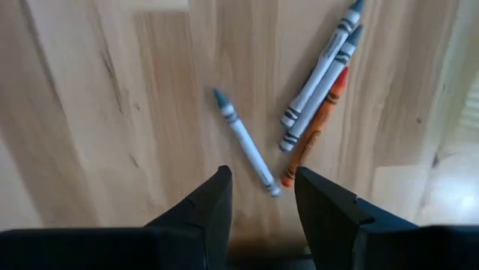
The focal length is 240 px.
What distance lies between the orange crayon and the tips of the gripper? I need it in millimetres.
about 74 mm

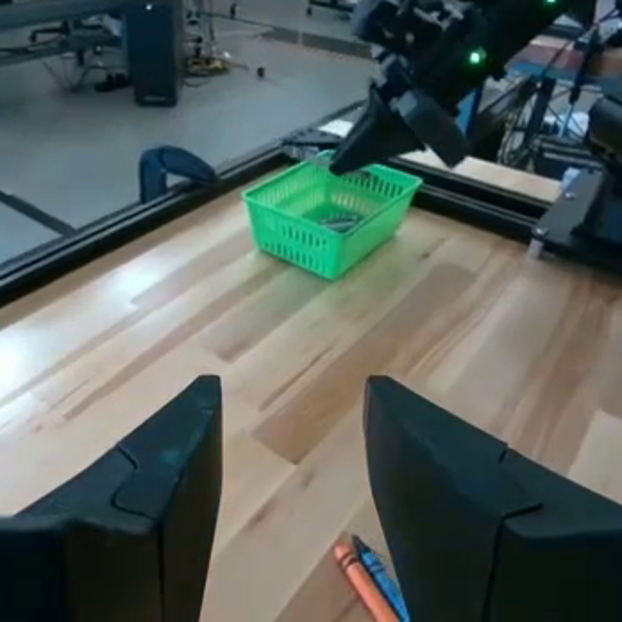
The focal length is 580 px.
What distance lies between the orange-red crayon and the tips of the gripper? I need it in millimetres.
about 225 mm

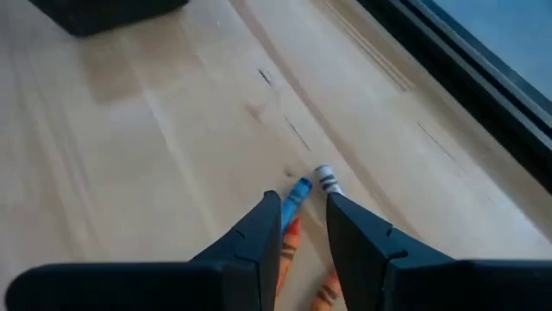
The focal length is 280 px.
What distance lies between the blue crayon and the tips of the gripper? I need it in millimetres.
about 42 mm

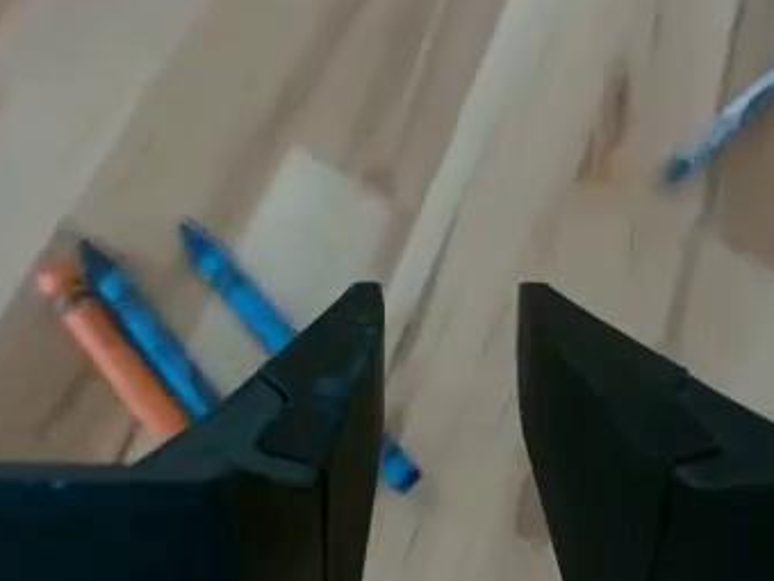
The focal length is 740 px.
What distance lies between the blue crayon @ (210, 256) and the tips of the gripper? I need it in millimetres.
about 106 mm

